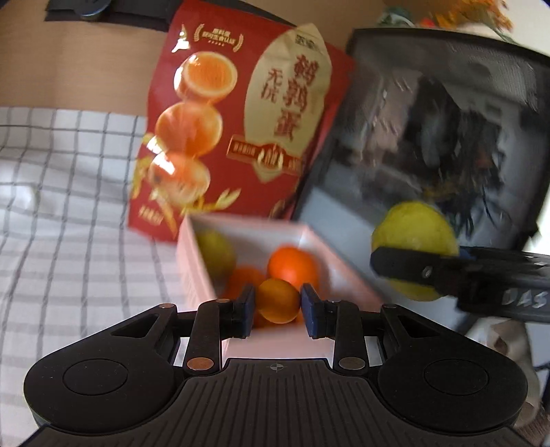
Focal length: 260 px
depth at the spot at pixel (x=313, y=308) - 10.8 centimetres
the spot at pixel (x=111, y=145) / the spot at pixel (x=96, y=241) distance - 14.8 centimetres
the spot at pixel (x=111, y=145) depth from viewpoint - 32.2 centimetres
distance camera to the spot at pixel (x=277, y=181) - 35.6 centimetres
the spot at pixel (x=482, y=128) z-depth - 29.5 centimetres
